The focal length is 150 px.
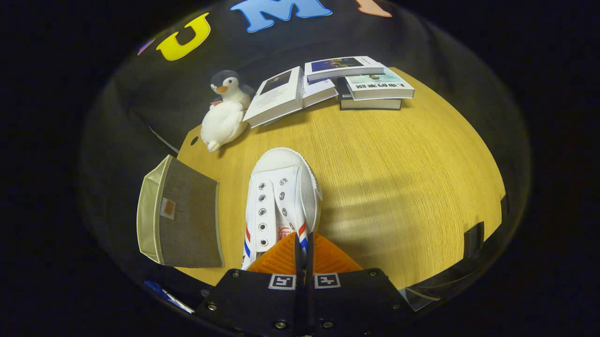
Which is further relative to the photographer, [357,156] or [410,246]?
[357,156]

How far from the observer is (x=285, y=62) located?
1.613ft

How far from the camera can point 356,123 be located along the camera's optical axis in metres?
0.332

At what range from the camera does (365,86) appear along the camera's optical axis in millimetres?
296

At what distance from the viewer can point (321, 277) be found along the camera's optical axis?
0.220 ft

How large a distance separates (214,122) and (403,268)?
61.0 centimetres

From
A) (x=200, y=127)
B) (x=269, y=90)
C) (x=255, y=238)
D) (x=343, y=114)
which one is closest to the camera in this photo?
(x=255, y=238)

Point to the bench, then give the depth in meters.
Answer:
[398, 177], 0.251 meters

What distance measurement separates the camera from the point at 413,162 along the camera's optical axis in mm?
250

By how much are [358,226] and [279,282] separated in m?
0.211

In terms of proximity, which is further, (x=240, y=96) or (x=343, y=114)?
(x=240, y=96)

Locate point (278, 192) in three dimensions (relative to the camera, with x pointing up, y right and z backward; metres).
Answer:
(-0.021, -0.028, -0.159)

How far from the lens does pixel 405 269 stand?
0.173 metres

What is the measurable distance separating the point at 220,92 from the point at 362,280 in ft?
1.960

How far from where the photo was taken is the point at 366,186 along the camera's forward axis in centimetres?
26.5

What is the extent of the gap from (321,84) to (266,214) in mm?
400

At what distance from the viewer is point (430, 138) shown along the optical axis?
0.828ft

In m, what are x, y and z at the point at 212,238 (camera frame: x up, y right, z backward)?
(-0.174, -0.218, -0.285)
